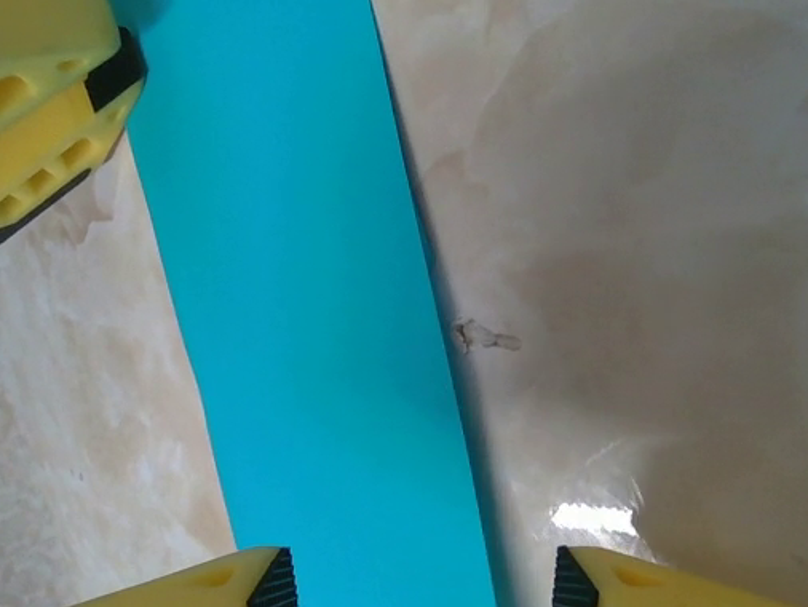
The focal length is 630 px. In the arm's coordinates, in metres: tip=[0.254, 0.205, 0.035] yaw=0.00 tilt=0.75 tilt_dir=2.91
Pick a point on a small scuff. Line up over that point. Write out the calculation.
Small scuff: at (478, 337)
Spot straight below the gripper: (524, 504)
Error right in the picture ~ -0.011 m
Error up in the picture ~ 0.029 m
Picture right, in the arm's axes = (cos(yaw), sin(yaw)) = (cos(0.00), sin(0.00)) = (1.000, 0.000)
Picture up, in the arm's axes = (-sin(yaw), cos(yaw)) = (0.000, 1.000)
Move = error right * picture right + error up * picture up = -0.011 * (1.000, 0.000) + 0.029 * (0.000, 1.000) = (-0.011, 0.029) m
New position = tip + move = (0.254, 0.205) + (-0.011, 0.029) = (0.243, 0.234) m
Length of the move = sqrt((-0.011)**2 + 0.029**2) = 0.031 m
Lined up to begin with (within 0.02 m)? 0.031 >= 0.02, so no
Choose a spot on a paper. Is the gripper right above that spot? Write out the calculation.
Paper: at (312, 350)
Spot straight below the gripper: (524, 504)
Error right in the picture ~ -0.055 m
Error up in the picture ~ 0.018 m
Picture right, in the arm's axes = (cos(yaw), sin(yaw)) = (cos(0.00), sin(0.00)) = (1.000, 0.000)
Picture up, in the arm's axes = (-sin(yaw), cos(yaw)) = (0.000, 1.000)
Move = error right * picture right + error up * picture up = -0.055 * (1.000, 0.000) + 0.018 * (0.000, 1.000) = (-0.055, 0.018) m
New position = tip + move = (0.254, 0.205) + (-0.055, 0.018) = (0.199, 0.223) m
Length of the move = sqrt((-0.055)**2 + 0.018**2) = 0.058 m
Lined up (within 0.02 m)? 0.058 >= 0.02, so no
